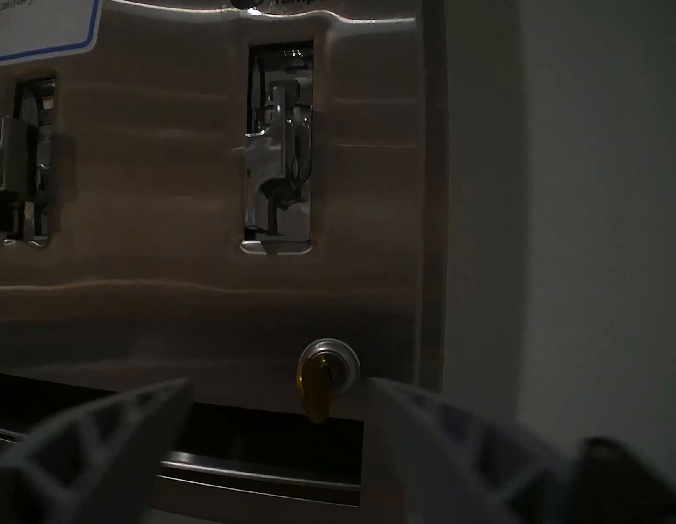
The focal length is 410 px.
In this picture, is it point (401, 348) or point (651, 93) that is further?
point (651, 93)

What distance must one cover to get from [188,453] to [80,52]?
0.630 ft

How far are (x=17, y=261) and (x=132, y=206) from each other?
0.227 ft

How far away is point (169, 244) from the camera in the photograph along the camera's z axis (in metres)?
0.163

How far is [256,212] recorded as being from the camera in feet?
0.521

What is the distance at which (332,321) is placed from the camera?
0.157 meters

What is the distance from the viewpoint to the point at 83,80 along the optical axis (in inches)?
6.48

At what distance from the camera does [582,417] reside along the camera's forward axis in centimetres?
20.9

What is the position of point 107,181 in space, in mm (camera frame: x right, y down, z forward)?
(-100, -36, 165)

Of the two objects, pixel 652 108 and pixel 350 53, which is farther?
pixel 652 108

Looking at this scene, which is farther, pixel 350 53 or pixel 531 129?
pixel 531 129

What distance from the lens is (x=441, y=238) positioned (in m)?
0.211

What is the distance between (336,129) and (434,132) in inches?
2.95

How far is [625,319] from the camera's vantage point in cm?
20.8

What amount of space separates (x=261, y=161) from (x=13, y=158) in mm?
117

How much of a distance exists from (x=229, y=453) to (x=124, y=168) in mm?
133

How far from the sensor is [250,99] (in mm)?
159

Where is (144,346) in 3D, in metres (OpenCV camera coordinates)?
(-0.083, 0.037, 0.164)

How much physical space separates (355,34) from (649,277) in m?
0.191

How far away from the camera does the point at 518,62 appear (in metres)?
0.210

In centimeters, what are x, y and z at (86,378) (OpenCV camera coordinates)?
(-11.4, 5.3, 16.7)
